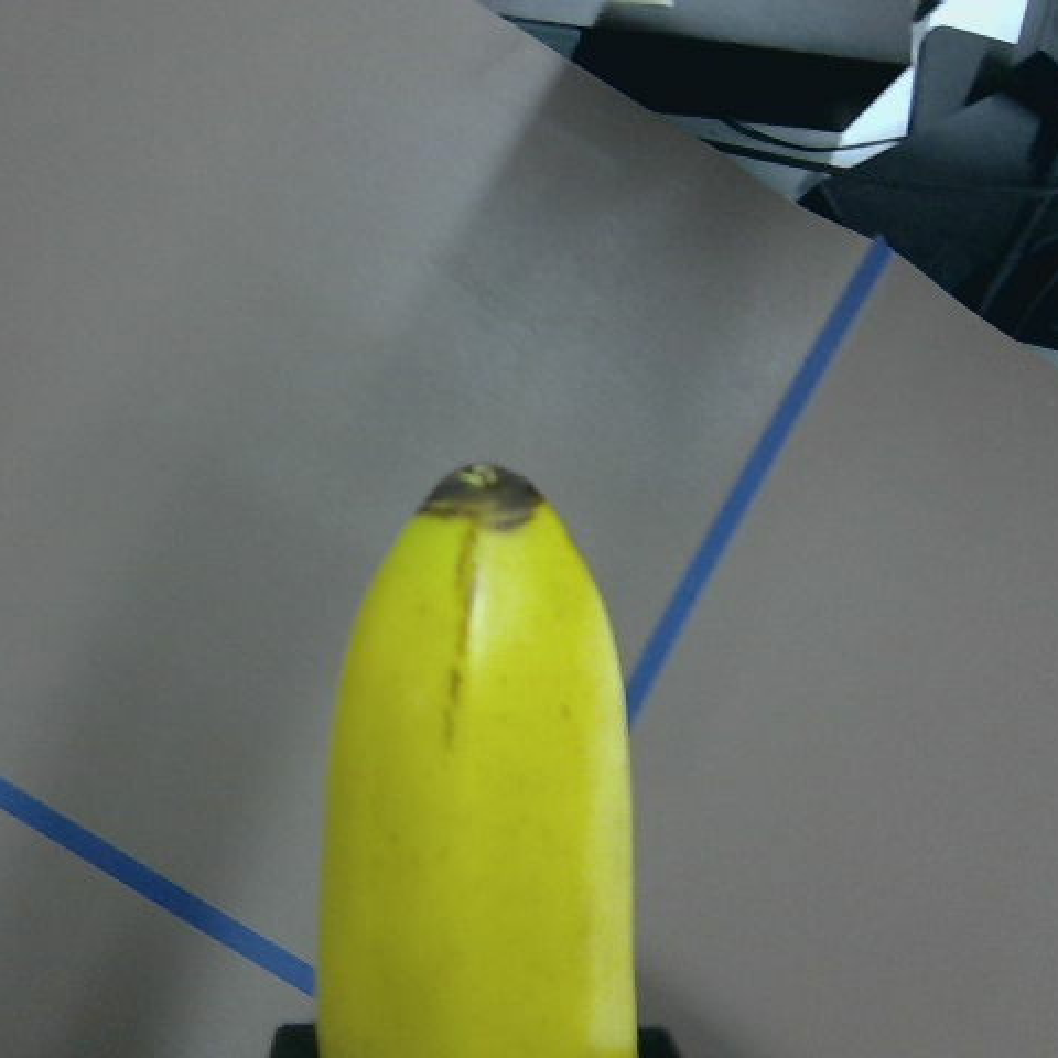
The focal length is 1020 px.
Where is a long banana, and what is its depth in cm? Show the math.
Position in the image: (479, 827)
Endpoints: (331, 761), (627, 761)
Size in pixels = 627 - 331 = 296 px
True size ≈ 3.7 cm
Distance = focal length * true size / size in pixels = 1020 * 3.7 / 296 = 12.8 cm
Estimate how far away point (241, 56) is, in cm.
45.3
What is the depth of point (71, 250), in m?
0.43
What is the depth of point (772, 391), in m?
0.45
